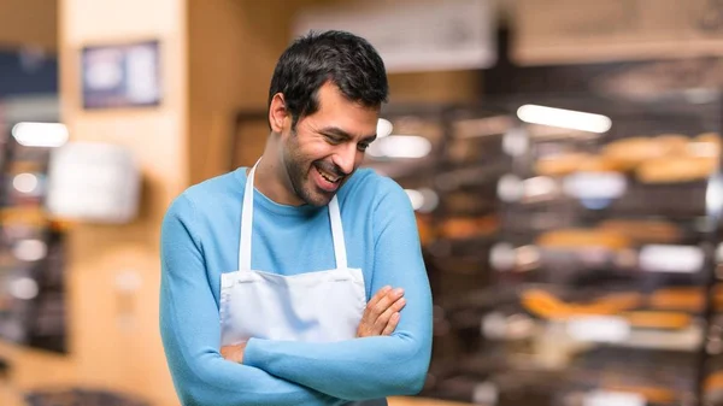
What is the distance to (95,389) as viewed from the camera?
176 inches

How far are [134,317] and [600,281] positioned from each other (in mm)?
2546

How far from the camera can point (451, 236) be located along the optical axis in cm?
512

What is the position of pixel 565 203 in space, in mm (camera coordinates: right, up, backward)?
(1142, 0, -4715)

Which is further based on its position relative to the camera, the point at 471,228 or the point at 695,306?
the point at 471,228

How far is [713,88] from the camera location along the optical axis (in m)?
4.62

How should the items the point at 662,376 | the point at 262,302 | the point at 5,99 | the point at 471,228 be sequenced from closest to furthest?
the point at 262,302 → the point at 662,376 → the point at 471,228 → the point at 5,99

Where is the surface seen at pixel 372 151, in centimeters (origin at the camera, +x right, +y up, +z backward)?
(7, 33, -532)

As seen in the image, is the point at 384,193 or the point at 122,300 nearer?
the point at 384,193

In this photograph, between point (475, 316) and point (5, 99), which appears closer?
point (475, 316)

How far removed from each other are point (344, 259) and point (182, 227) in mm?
291

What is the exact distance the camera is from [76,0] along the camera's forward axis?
4.56m

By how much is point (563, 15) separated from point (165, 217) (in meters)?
3.55

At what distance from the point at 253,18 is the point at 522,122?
1699mm

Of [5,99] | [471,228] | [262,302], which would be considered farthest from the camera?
[5,99]

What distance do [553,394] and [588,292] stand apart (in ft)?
1.91

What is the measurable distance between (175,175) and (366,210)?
2.96 meters

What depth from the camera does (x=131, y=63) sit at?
441 centimetres

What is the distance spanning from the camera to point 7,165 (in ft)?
21.6

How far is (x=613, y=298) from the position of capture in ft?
14.7

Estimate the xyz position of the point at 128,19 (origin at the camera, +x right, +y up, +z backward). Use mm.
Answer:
(-1222, 960, -4422)

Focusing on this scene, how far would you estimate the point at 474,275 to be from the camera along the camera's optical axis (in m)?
5.12

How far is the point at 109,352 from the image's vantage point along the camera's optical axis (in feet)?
15.3
